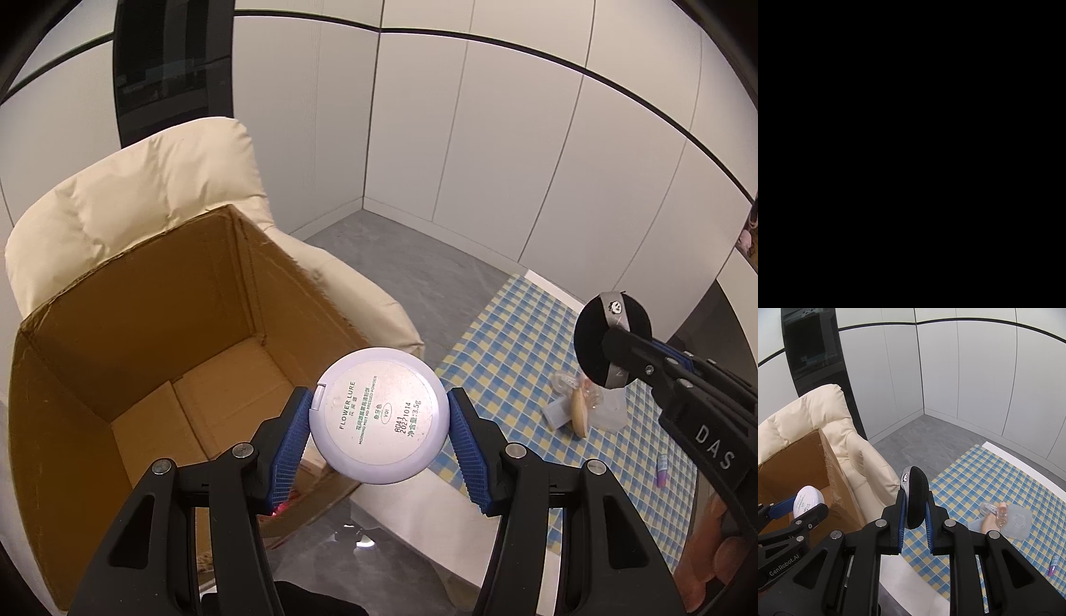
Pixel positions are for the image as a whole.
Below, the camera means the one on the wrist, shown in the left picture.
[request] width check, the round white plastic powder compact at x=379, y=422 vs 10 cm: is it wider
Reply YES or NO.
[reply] NO
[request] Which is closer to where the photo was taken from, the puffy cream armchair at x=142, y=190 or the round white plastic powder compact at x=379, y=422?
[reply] the round white plastic powder compact
